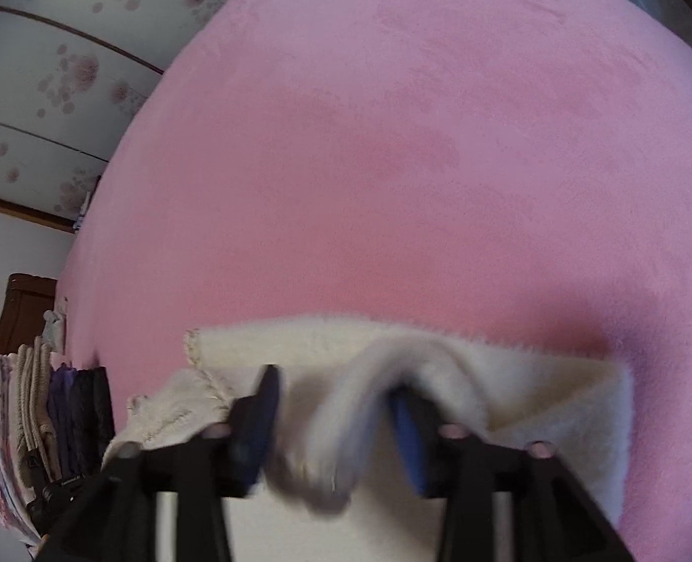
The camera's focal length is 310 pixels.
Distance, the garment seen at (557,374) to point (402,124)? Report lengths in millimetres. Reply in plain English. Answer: I get 158 millimetres.
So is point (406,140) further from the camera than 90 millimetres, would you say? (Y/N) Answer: Y.
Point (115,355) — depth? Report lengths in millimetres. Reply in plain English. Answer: The camera is 405 millimetres from point (115,355).
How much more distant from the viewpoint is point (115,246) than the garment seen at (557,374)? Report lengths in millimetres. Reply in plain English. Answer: Around 426 millimetres, I think.
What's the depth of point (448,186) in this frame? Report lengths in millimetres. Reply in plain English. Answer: Maybe 146 millimetres.
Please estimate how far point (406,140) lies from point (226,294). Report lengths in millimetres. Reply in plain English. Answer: Roughly 173 millimetres.
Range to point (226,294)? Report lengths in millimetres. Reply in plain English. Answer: Point (226,294) sits about 229 millimetres away.
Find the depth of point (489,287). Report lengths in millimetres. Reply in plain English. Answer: Maybe 125 millimetres.
